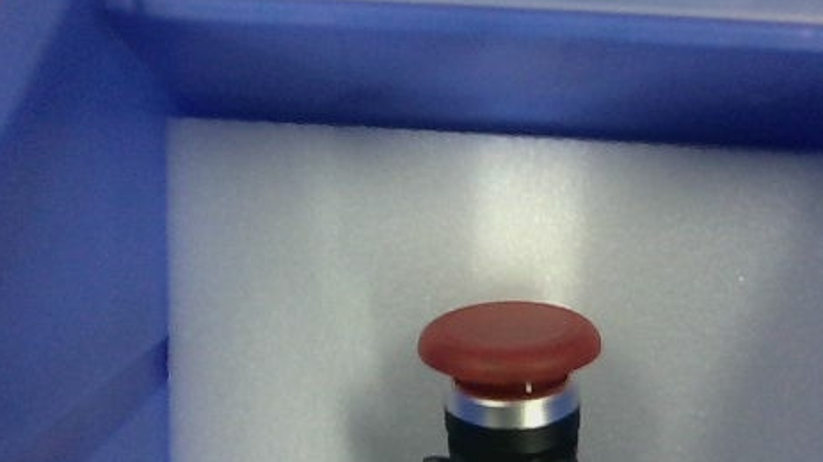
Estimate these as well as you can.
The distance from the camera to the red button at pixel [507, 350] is 6.6 in.
